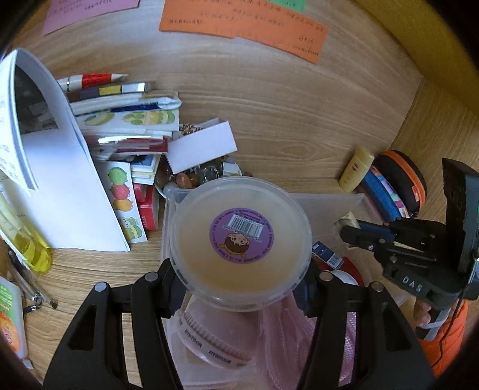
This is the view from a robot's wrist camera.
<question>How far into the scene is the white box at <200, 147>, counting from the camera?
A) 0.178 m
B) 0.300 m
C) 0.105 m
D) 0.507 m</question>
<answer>A</answer>
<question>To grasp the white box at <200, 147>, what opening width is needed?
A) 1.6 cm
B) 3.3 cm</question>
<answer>B</answer>
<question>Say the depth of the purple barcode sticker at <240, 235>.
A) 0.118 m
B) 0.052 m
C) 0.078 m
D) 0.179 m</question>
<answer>C</answer>
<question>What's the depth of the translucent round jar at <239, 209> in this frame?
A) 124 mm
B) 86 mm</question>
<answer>B</answer>
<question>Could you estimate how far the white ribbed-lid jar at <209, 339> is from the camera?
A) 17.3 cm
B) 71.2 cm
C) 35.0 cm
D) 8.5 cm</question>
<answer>D</answer>
